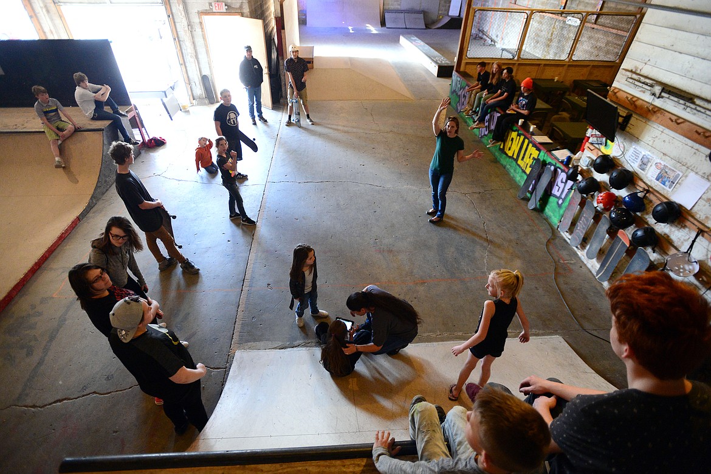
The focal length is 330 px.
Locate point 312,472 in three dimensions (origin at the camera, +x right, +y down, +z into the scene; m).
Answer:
(-0.25, 1.38, 1.92)

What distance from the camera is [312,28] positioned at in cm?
2055

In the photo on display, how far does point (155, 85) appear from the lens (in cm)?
1044

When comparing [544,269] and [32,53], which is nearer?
[544,269]

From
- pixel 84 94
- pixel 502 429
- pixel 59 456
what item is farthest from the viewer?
pixel 84 94

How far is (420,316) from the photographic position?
169 inches

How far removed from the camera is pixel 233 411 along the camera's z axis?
122 inches

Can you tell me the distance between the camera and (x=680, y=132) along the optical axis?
394 cm

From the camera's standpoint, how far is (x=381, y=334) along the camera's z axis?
299cm

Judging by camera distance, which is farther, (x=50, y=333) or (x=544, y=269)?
(x=544, y=269)

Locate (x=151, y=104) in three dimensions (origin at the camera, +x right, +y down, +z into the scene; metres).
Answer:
(-6.61, -4.28, 10.62)

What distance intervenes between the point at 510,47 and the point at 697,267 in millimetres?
15181

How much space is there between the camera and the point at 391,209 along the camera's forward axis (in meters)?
6.18

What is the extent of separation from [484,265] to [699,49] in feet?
11.7

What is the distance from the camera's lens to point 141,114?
1000cm

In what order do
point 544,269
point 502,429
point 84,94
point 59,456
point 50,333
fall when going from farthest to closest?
point 84,94 > point 544,269 > point 50,333 > point 59,456 > point 502,429

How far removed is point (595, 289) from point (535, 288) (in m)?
0.90

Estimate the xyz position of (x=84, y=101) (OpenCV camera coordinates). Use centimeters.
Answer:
(-586, -291, 709)

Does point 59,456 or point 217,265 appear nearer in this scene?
point 59,456

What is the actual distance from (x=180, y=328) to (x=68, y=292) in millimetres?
1891

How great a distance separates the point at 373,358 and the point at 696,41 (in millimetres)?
5300

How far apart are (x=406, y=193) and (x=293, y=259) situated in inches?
149

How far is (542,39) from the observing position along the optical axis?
13.0 metres
